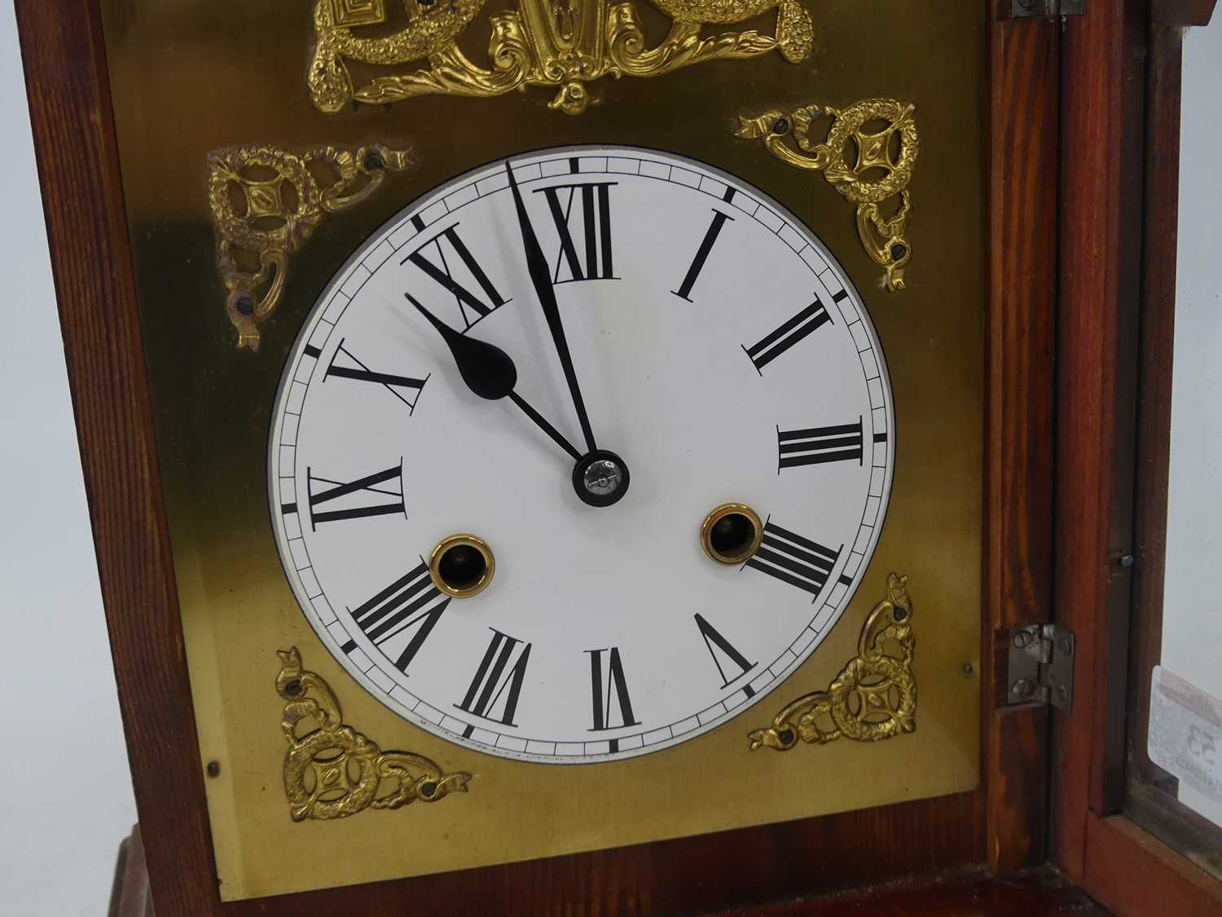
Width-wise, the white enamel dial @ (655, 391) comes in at 15.2 centimeters.
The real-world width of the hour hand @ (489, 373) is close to 1.3 centimeters.
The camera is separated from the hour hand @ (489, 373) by 48.1 centimeters.
